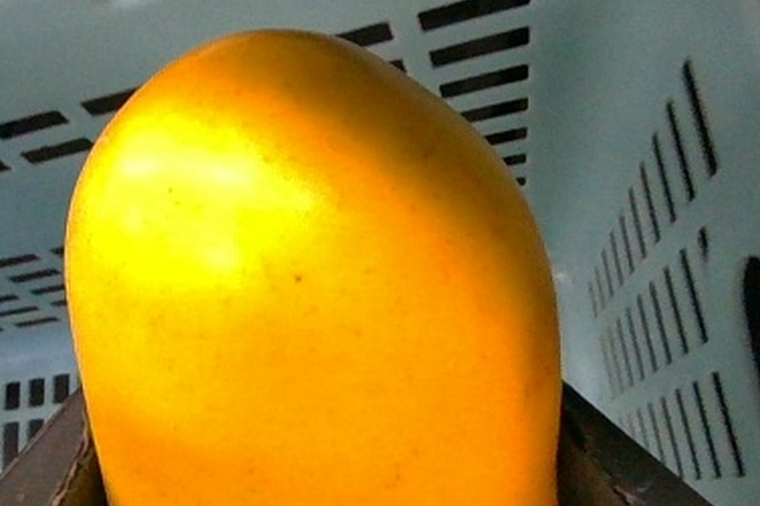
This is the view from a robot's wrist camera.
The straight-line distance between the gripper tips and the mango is 3.2 centimeters.
